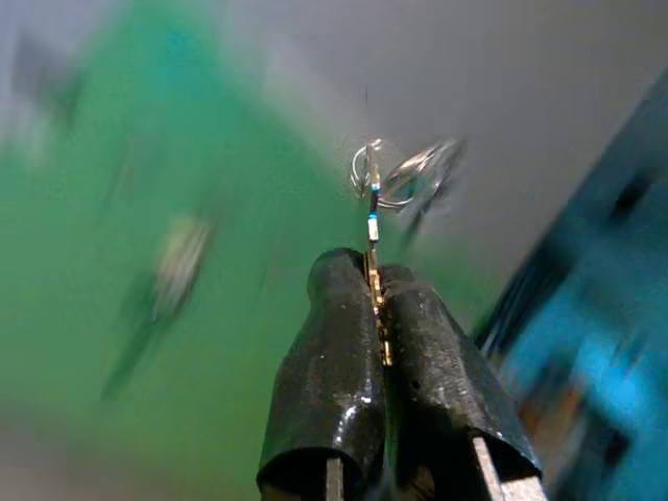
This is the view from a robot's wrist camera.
Prompt: The surface at column 423, row 350 is how far from the surface at column 19, row 81 (inches)?
Response: 19 inches.

Prompt: how far the surface at column 41, row 98 from the surface at column 173, row 287
Report lengths in inches.
Response: 9 inches.

Prompt: depth of the surface at column 403, row 305
Report lengths in inches.
Response: 3 inches.

Prompt: What distance is the surface at column 150, row 350 from the camera at (inches)?
Response: 18 inches.

Prompt: Check whether the distance from the camera to the surface at column 423, row 350 exceeds 6 inches. (Y/N)
Response: N.

